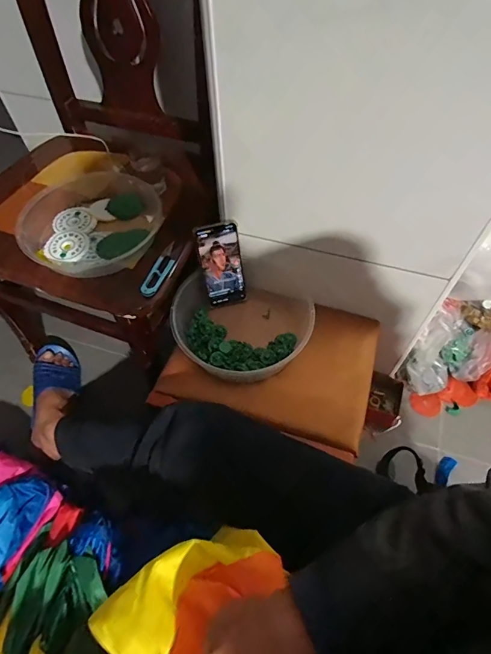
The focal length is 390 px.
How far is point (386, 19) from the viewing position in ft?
1.448

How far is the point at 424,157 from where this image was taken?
0.536 m

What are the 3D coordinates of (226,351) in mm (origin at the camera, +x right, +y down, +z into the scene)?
(-33, 43, 684)

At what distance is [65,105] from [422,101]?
674 mm

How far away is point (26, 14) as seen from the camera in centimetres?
69.3

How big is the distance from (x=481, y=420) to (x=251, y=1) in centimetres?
90.6

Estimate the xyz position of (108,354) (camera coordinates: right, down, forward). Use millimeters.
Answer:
(-345, 70, 989)

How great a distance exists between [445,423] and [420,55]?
2.464 feet

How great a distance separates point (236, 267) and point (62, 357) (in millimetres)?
511

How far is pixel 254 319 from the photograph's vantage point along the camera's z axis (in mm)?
749

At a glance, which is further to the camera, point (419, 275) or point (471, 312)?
point (471, 312)

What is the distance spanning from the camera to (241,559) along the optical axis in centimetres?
41.7

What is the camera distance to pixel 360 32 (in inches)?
18.49

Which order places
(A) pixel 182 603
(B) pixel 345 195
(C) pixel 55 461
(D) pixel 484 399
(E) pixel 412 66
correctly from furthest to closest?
(D) pixel 484 399 > (C) pixel 55 461 > (B) pixel 345 195 > (E) pixel 412 66 > (A) pixel 182 603

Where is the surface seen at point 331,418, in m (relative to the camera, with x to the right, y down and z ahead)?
(0.145, 0.153, 0.661)

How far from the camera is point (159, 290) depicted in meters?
0.597

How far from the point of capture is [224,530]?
0.497 m

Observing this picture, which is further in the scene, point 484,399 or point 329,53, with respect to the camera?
point 484,399

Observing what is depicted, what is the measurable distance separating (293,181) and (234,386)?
35.5 cm

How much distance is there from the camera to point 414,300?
0.694 metres

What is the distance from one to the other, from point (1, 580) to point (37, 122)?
1006 millimetres

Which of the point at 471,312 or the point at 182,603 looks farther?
the point at 471,312

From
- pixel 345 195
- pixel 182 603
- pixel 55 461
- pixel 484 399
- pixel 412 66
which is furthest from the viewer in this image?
pixel 484 399
